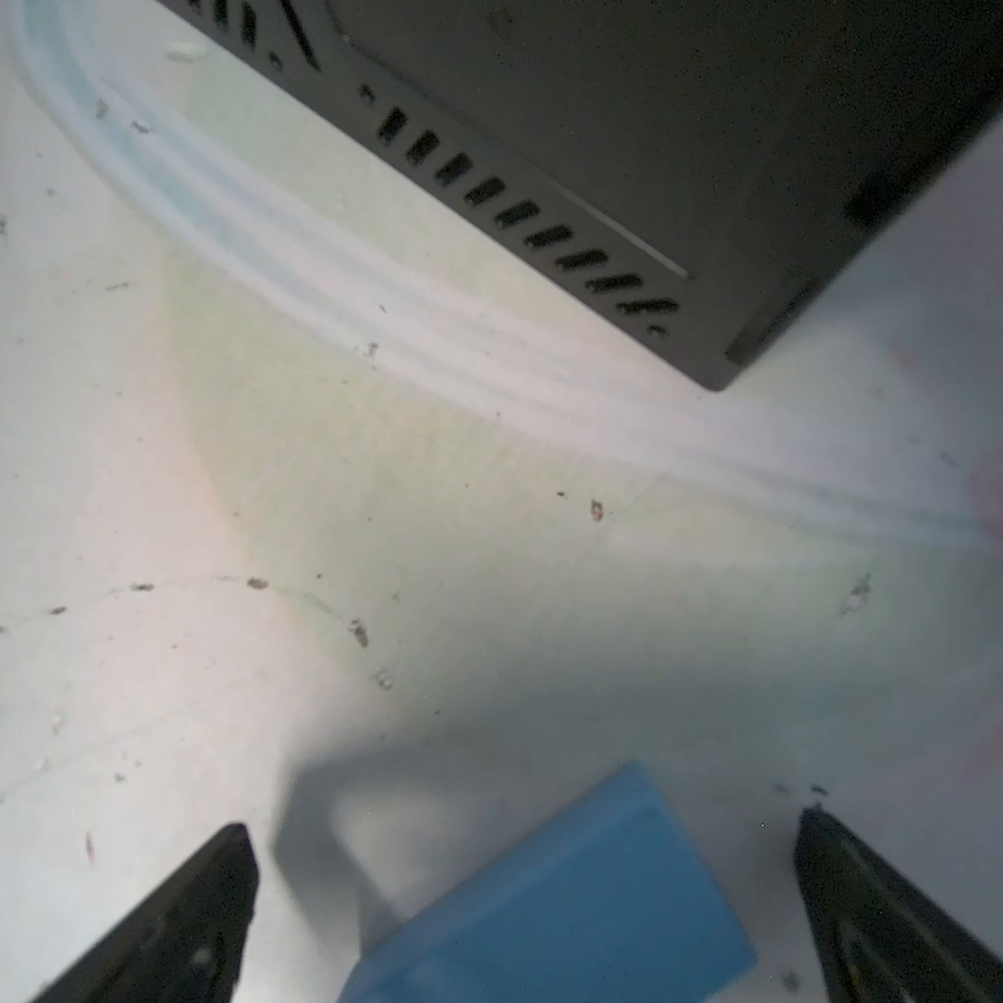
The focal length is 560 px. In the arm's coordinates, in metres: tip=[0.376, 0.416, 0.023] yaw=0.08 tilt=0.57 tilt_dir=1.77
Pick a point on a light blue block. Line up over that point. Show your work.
Light blue block: pixel (595, 917)
Where the gripper would land: (532, 836)
Offset right in the picture ≈ 0.009 m
Offset up in the picture ≈ -0.009 m
Picture right, in the arm's axes = (cos(yaw), sin(yaw)) = (cos(0.08), sin(0.08)) = (0.997, 0.080)
Picture up, in the arm's axes = (-sin(yaw), cos(yaw)) = (-0.080, 0.997)
Move = offset right × picture right + offset up × picture up = 0.009 × (0.997, 0.080) + (-0.009) × (-0.080, 0.997) = (0.010, -0.008) m
Target = tip + move = (0.376, 0.416) + (0.010, -0.008) = (0.386, 0.408) m
Length of the move = √(0.010² + (-0.008)²) = 0.013 m
Lined up before moving (within 0.02 m)? 0.013 < 0.02, so yes
